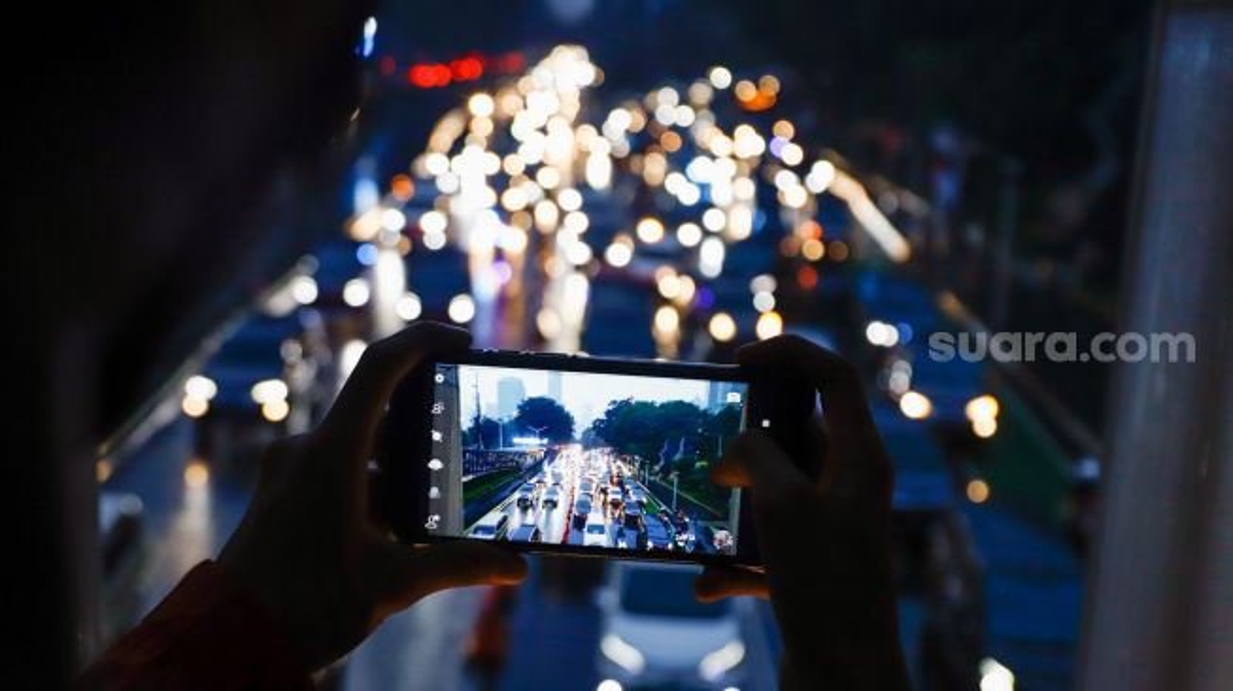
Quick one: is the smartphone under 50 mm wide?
no
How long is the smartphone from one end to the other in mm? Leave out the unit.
143
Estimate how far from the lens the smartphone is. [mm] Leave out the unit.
871
